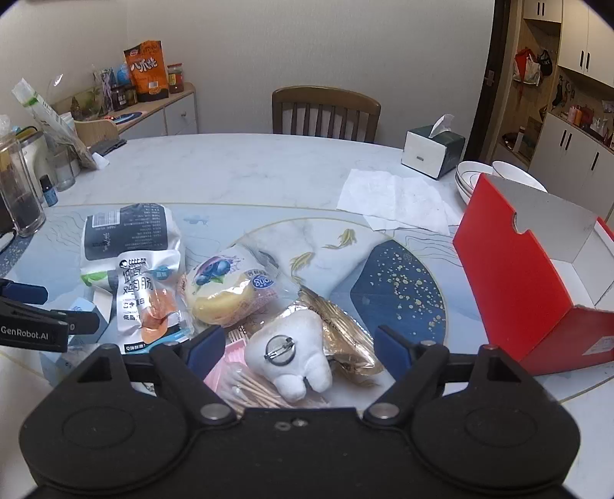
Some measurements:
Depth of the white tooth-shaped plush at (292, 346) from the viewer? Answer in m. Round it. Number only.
0.16

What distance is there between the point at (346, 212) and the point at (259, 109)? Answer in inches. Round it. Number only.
39

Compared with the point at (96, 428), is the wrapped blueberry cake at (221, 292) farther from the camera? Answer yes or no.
yes

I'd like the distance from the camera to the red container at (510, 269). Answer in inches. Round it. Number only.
9

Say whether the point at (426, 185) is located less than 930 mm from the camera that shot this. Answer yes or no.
yes

